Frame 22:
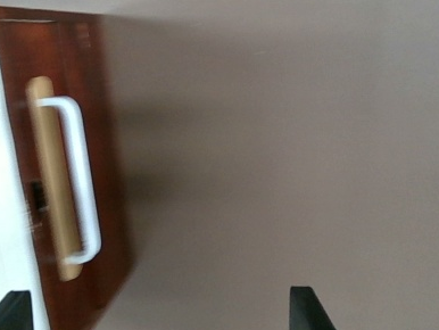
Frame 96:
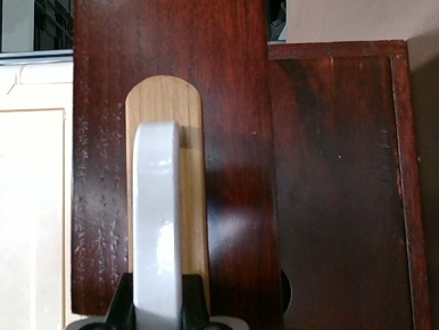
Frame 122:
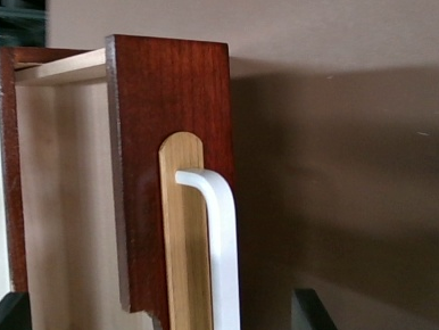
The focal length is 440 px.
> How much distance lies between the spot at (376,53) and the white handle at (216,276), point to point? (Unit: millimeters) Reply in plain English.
The actual distance between the spot at (376,53) and the white handle at (216,276) is close to 185 mm.
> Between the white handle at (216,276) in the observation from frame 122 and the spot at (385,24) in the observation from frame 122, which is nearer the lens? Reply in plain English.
Between the white handle at (216,276) in the observation from frame 122 and the spot at (385,24) in the observation from frame 122, the nearer to the camera turns out to be the white handle at (216,276) in the observation from frame 122.
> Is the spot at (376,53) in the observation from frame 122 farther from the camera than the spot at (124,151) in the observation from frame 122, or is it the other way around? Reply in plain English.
Given the spot at (376,53) in the observation from frame 122 and the spot at (124,151) in the observation from frame 122, the farther one from the lens is the spot at (376,53) in the observation from frame 122.
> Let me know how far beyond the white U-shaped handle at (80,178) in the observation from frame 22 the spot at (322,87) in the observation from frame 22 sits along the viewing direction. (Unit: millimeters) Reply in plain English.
Compared with the white U-shaped handle at (80,178) in the observation from frame 22, the spot at (322,87) in the observation from frame 22 is farther from the lens by 72 mm.
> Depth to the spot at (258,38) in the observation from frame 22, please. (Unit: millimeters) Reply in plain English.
Along the camera's viewing axis, the spot at (258,38) in the observation from frame 22 is 498 mm out.
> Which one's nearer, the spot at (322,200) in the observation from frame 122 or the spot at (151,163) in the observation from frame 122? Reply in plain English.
In the depth comparison of the spot at (322,200) in the observation from frame 122 and the spot at (151,163) in the observation from frame 122, the closer one is the spot at (151,163) in the observation from frame 122.
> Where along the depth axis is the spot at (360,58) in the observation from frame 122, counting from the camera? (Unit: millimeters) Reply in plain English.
In camera coordinates, the spot at (360,58) in the observation from frame 122 has a depth of 308 mm.
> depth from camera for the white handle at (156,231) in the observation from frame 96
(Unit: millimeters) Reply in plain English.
Relative to the camera, the white handle at (156,231) in the observation from frame 96 sits at a depth of 129 mm.
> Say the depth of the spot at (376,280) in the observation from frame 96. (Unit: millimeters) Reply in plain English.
As far as I can tell, the spot at (376,280) in the observation from frame 96 is 304 mm from the camera.
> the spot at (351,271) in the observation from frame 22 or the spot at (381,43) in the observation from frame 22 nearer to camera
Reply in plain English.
Between the spot at (351,271) in the observation from frame 22 and the spot at (381,43) in the observation from frame 22, the lens is nearest to the spot at (381,43) in the observation from frame 22.
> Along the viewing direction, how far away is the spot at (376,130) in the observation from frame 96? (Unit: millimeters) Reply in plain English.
The estimated depth of the spot at (376,130) in the observation from frame 96 from the camera is 307 mm.
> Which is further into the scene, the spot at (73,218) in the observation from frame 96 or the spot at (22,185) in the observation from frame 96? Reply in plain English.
Ranking the spot at (73,218) in the observation from frame 96 and the spot at (22,185) in the observation from frame 96 by depth, the farther comes out as the spot at (22,185) in the observation from frame 96.
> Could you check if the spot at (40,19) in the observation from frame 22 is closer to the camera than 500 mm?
yes
